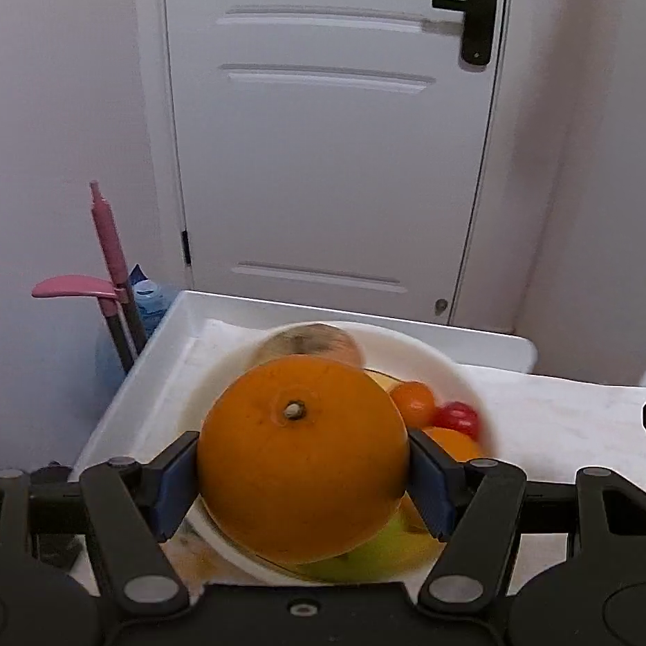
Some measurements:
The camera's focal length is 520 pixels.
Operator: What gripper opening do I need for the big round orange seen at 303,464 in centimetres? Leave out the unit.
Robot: 5.7
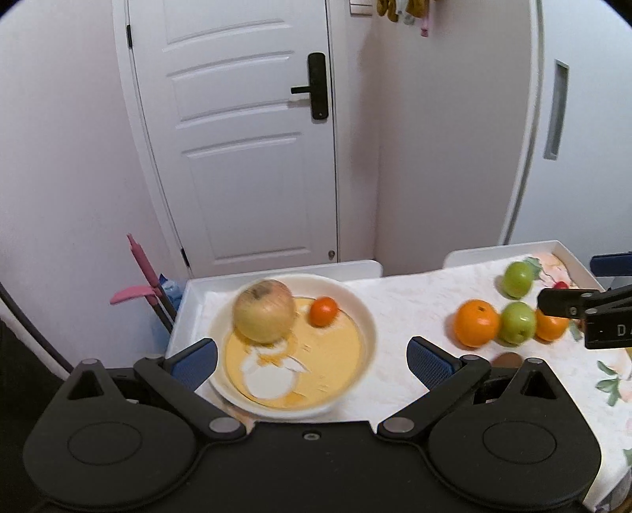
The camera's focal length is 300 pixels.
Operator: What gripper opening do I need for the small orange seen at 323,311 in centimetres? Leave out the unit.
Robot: 4.0
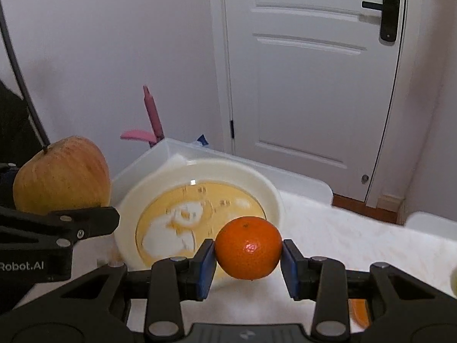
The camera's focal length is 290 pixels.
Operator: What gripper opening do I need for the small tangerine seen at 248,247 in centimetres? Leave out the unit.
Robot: 3.2
